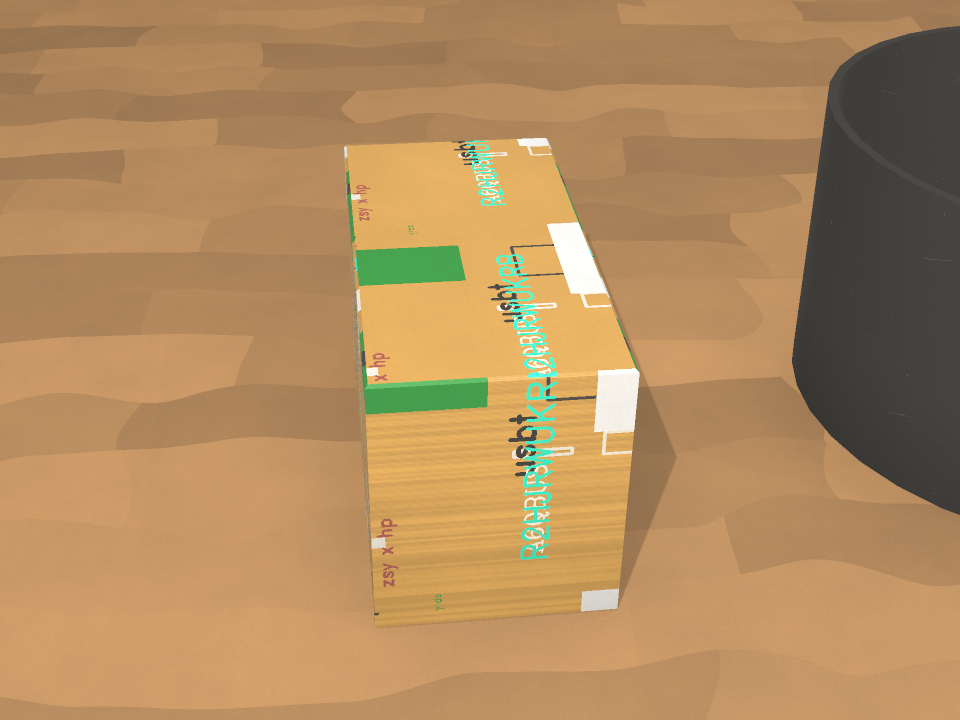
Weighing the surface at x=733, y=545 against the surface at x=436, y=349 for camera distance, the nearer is the surface at x=436, y=349.
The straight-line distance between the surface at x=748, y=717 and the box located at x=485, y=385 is 10.5 cm.
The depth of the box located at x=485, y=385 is 30.6 cm.
